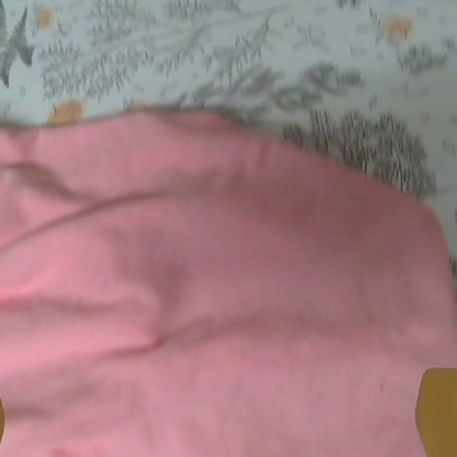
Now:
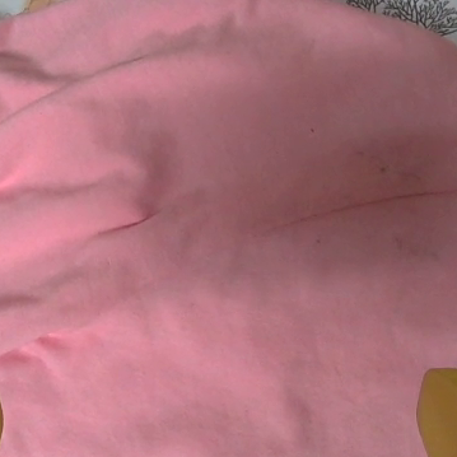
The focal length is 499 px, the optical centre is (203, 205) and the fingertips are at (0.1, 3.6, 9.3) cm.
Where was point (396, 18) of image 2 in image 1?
[384, 179]
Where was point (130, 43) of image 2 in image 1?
[149, 174]
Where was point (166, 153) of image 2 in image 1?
[178, 285]
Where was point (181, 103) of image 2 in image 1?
[195, 240]
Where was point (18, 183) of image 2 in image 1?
[35, 293]
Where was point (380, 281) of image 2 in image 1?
[365, 416]
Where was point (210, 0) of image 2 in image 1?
[225, 147]
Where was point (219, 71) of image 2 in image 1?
[230, 215]
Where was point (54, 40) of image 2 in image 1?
[77, 158]
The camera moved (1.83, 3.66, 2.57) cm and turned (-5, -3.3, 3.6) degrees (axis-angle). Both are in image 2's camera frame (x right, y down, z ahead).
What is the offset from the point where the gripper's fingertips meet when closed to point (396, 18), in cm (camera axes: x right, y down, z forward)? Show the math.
In image 1: (384, 179)
Lens distortion: small
Corrected for the turn = (384, 179) rotated by (5, 3.3, -3.6) degrees = (416, 121)
Parallax in y = 121 − 18 = 103 px
Pixels from centre = 121 − 205 = -84 px
Depth = (focal length × move down − pixels from centre × move ahead) ÷ parallax = (499 × 3.66 − (-84) × 2.57) ÷ 103 = (1826.34 − (-215.88)) ÷ 103 = 2042.22 ÷ 103 = 19.8 cm
Right of the camera ≈ 7.8 cm
Down from the camera ≈ -7.6 cm
From the fingertips = (right, down, depth) − fingertips = (7.8, -7.6, 19.8) − (0.1, 3.6, 9.3) = (7.7, -11.2, 10.5) cm
Would closing now pinch that exact spot? no
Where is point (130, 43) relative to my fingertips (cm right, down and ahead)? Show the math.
In image 1: (149, 174)
Lens distortion: small
Corrected for the turn = (149, 174) rotated by (5, 3.3, -3.6) degrees = (174, 133)
Parallax in y = 133 − 43 = 90 px
Pixels from centre = 133 − 205 = -72 px
Depth = (focal length × move down − pixels from centre × move ahead) ÷ parallax = (499 × 3.66 − (-72) × 2.57) ÷ 90 = (1826.34 − (-185.04)) ÷ 90 = 2011.38 ÷ 90 = 22.3 cm
Right of the camera = (x − centre x) × depth ÷ focal length = (130 − 203) × 22.3 ÷ 499 = -3.3 cm
Down from the camera = (y − centre y) × depth ÷ focal length = (43 − 205) × 22.3 ÷ 499 = -7.2 cm
From the fingertips = (right, down, depth) − fingertips = (-3.3, -7.2, 22.3) − (0.1, 3.6, 9.3) = (-3.4, -10.8, 13.0) cm
Would closing now pinch that exact spot? no
